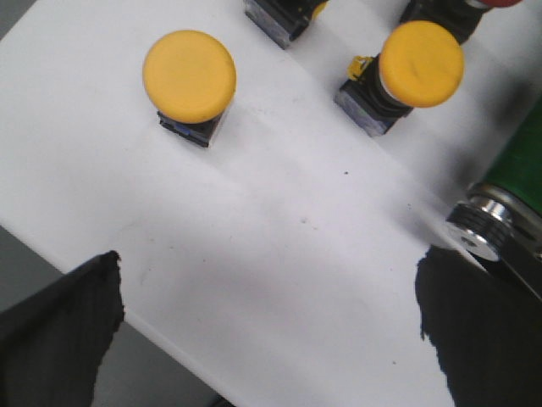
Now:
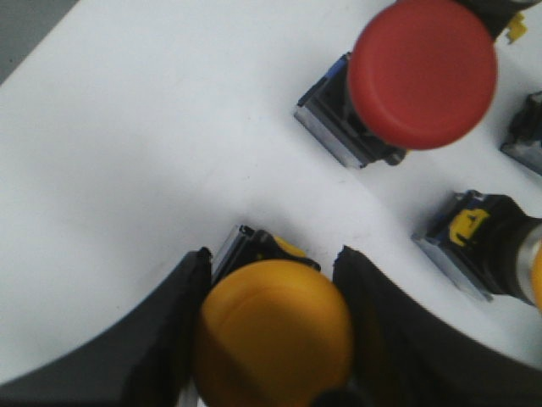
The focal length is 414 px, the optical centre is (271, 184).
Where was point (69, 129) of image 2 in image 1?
[87, 26]
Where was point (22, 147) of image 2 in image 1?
[56, 39]
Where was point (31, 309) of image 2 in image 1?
[66, 150]
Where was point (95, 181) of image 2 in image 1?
[107, 62]
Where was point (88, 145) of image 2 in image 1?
[101, 37]
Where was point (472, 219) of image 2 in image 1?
[362, 63]
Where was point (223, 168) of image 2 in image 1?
hidden
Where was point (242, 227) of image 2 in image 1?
hidden
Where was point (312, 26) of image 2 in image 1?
out of view
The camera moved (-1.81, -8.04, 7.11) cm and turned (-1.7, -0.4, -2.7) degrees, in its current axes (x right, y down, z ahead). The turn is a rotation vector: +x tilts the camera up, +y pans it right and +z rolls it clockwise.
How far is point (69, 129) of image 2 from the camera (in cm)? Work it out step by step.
Match in image 1: (87, 26)
Lens distortion: small
Without the rotation = (87, 26) rotated by (1.7, 0.4, 2.7) degrees = (96, 4)
Shift in y = 4 - 129 = -125 px
Pixels from centre = 4 - 184 = -180 px
Depth = (focal length * move down - pixels from centre * move ahead) / shift = (414 * (-8.04) - (-180) * 7.11) / (-125) = (-3328.56 - (-1279.8)) / (-125) = -2048.76 / (-125) = 16.4 cm
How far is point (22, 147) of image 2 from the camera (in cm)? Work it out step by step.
Match in image 1: (56, 39)
Lens distortion: small
Without the rotation = (56, 39) rotated by (1.7, 0.4, 2.7) degrees = (65, 16)
Shift in y = 16 - 147 = -131 px
Pixels from centre = 16 - 184 = -168 px
Depth = (focal length * move down - pixels from centre * move ahead) / shift = (414 * (-8.04) - (-168) * 7.11) / (-131) = (-3328.56 - (-1194.48)) / (-131) = -2134.08 / (-131) = 16.3 cm
